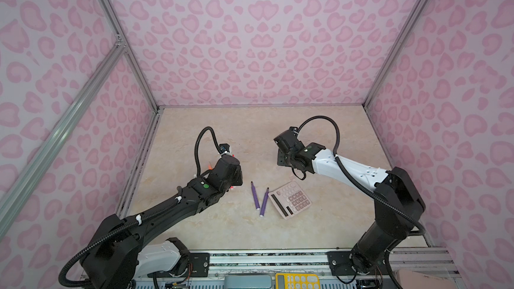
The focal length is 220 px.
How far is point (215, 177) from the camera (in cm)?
63.9
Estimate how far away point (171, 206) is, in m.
0.513
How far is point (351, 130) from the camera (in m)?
1.129
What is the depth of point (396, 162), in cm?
104.4
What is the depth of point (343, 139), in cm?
109.0
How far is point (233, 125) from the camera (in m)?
1.153
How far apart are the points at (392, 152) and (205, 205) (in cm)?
93.9
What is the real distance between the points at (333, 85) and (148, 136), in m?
1.005
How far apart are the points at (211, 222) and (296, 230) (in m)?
0.324
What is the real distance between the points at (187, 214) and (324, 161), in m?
0.377
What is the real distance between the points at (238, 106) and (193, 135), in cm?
30.0
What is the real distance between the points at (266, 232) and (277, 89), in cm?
69.5
